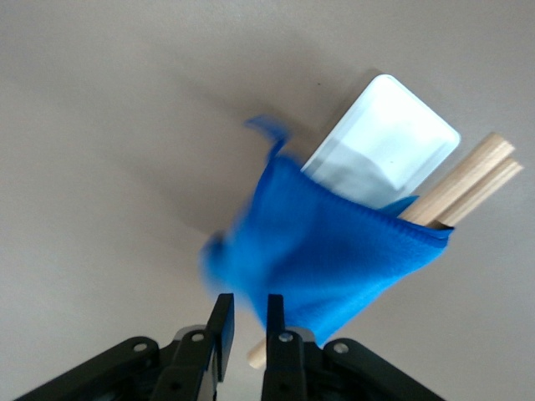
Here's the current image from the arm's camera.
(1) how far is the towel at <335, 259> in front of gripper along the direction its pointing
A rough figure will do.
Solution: 8 cm.
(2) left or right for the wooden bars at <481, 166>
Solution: Right.
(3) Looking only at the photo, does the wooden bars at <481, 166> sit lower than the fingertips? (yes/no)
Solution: No.
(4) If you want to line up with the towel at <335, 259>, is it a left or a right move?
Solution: Right.
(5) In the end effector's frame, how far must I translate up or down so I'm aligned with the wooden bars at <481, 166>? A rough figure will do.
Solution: 8 cm up.
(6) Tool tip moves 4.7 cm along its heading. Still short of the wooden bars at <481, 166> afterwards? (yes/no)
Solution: No.
